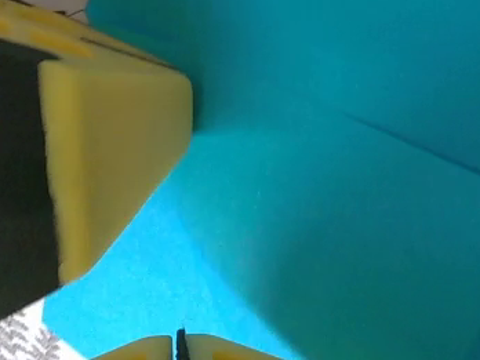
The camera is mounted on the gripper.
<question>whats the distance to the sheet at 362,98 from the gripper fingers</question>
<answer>5 centimeters</answer>
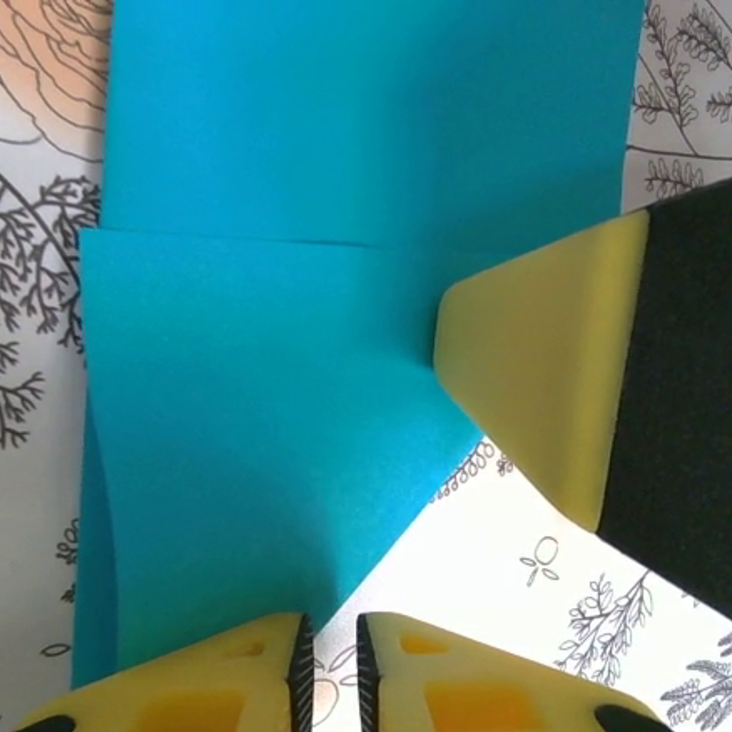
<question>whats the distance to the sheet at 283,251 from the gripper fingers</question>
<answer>6 centimeters</answer>
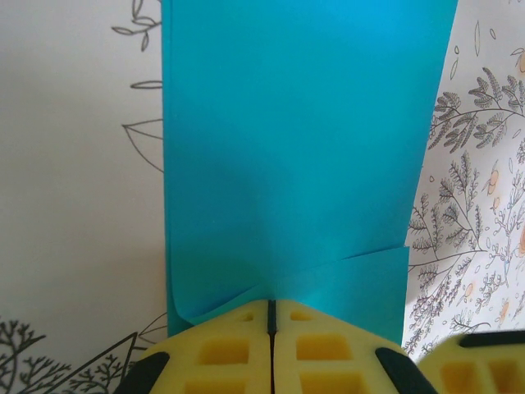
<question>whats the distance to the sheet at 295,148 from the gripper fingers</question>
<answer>5 centimeters</answer>
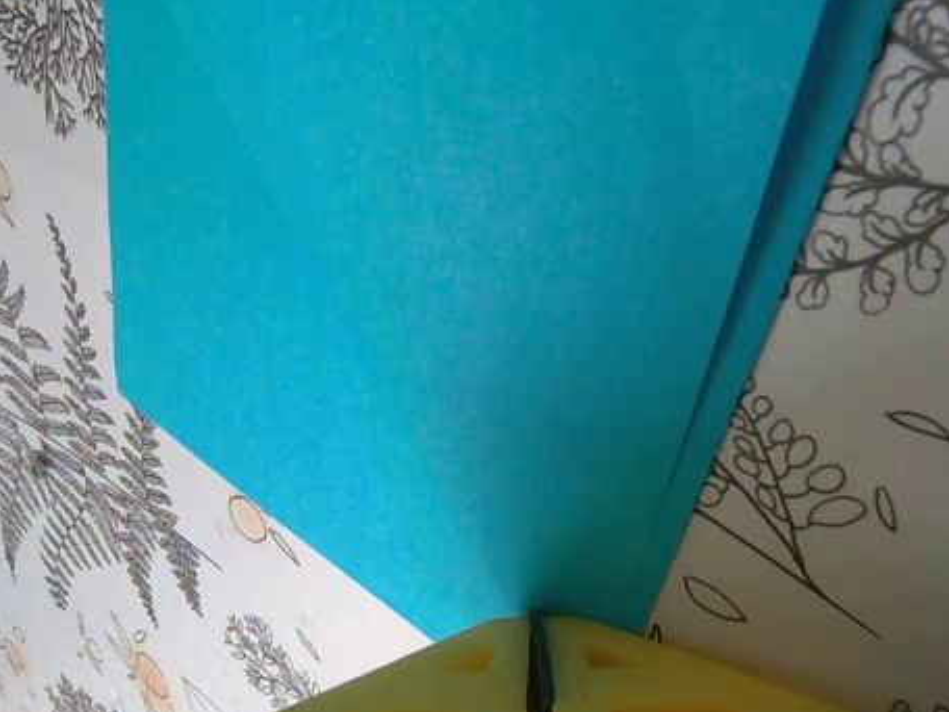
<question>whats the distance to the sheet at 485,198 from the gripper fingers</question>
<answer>5 centimeters</answer>
